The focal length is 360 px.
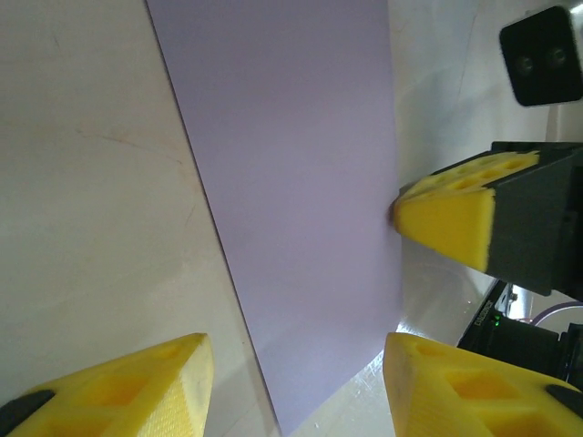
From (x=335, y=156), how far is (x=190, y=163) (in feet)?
0.220

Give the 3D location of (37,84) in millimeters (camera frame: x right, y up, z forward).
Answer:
(-52, 27, 72)

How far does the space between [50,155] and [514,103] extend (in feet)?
1.239

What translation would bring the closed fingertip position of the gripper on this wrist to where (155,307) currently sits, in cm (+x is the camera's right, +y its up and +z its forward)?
(-4.0, 1.0, 0.6)

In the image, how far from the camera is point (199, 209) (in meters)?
0.105

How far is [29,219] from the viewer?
0.246ft

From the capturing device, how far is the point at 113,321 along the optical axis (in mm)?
92

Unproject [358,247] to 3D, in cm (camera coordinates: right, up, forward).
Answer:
(3.2, -1.4, 17.3)

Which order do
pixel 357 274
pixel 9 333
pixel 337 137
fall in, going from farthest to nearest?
pixel 357 274 > pixel 337 137 > pixel 9 333

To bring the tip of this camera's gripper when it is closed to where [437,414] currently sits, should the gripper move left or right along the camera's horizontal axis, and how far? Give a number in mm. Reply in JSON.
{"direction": "right", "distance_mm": 24}

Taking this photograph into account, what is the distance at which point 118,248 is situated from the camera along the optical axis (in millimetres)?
90

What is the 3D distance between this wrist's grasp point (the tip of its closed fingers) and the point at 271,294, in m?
0.042

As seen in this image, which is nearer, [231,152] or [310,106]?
[231,152]

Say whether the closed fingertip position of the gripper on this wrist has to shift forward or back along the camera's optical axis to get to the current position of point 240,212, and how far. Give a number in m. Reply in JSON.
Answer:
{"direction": "forward", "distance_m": 0.023}

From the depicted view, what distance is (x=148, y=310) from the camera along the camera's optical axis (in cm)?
9.9

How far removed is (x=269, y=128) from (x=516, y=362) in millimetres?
342

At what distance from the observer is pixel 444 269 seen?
0.886ft

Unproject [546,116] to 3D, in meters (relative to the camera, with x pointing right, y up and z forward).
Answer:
(0.326, 0.131, 0.454)

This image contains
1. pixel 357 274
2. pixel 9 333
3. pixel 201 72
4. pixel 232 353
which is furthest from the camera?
pixel 357 274

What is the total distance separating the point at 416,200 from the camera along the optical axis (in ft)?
0.511

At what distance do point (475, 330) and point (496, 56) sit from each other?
0.826 feet

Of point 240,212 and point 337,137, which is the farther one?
point 337,137

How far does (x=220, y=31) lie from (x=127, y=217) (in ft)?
0.187

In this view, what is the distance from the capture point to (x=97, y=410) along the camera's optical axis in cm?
5.9

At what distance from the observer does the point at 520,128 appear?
367mm

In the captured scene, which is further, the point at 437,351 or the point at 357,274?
the point at 357,274

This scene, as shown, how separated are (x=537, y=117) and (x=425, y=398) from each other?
467mm
